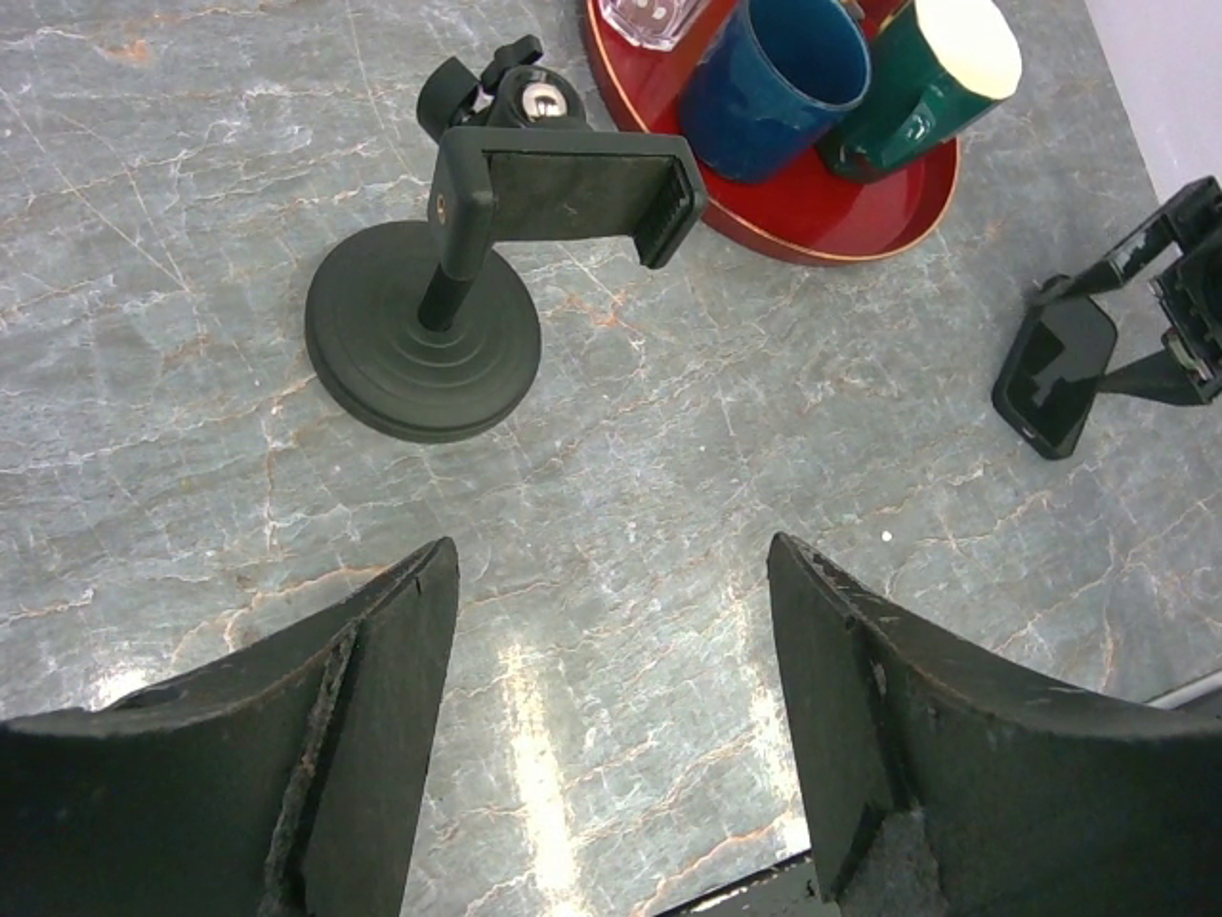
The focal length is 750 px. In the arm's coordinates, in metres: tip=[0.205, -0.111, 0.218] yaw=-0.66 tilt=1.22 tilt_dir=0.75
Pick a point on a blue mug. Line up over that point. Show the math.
Blue mug: pixel (778, 115)
Spot straight below the gripper: (428, 635)
Gap right in the image: about 0.156 m
Gap up in the image: about 0.280 m
Image right, in the arm's axes = (cos(yaw), sin(yaw)) = (cos(-0.66), sin(-0.66)) = (0.790, -0.613)
Image up, in the arm's axes = (-sin(yaw), cos(yaw)) = (0.613, 0.790)
Move = gap right * image right + gap up * image up = 0.156 * (0.790, -0.613) + 0.280 * (0.613, 0.790) = (0.295, 0.126) m
New position = tip + move = (0.205, -0.111) + (0.295, 0.126) = (0.500, 0.015) m
Length of the move = sqrt(0.295^2 + 0.126^2) = 0.321 m
Lined up already (within 0.02 m)? 0.321 >= 0.02, so no
